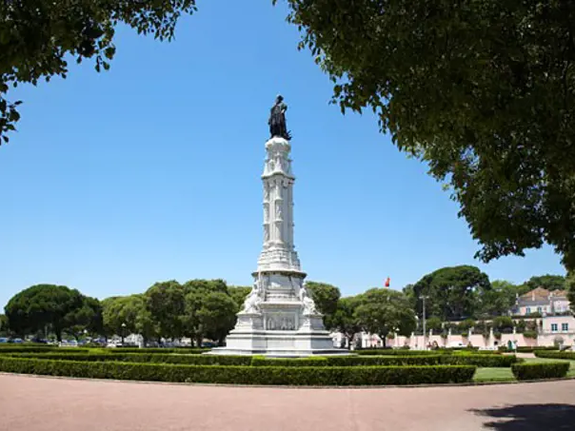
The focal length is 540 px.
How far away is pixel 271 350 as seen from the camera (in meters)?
40.0

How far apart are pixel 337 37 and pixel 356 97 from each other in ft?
3.52

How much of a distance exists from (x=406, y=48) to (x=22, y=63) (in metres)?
6.04

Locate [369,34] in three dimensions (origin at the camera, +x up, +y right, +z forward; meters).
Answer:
(3.18, 1.45, 9.53)

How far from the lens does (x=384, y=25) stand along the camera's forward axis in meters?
9.40

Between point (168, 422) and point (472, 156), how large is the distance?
12.4 metres

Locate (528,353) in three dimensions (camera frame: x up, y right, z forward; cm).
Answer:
(-1599, 2793, 6302)

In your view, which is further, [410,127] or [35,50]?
[410,127]

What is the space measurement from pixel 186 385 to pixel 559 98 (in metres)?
19.3

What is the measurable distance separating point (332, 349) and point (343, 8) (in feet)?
119

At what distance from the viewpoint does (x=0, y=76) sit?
8.31 metres

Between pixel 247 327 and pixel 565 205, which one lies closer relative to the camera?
pixel 565 205

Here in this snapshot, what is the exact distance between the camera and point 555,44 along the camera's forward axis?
10.1 m

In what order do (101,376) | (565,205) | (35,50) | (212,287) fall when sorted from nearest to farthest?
1. (35,50)
2. (565,205)
3. (101,376)
4. (212,287)

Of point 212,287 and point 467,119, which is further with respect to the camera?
point 212,287

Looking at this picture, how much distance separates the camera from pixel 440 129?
1037 centimetres

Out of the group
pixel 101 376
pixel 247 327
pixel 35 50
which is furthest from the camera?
pixel 247 327

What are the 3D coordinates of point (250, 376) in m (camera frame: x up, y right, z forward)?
(-7.20, -1.64, 24.06)

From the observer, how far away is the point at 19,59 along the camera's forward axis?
7.04m

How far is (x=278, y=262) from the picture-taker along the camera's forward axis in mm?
44712

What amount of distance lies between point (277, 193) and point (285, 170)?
2.44m

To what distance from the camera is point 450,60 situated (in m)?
9.01

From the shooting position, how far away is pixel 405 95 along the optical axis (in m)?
9.59
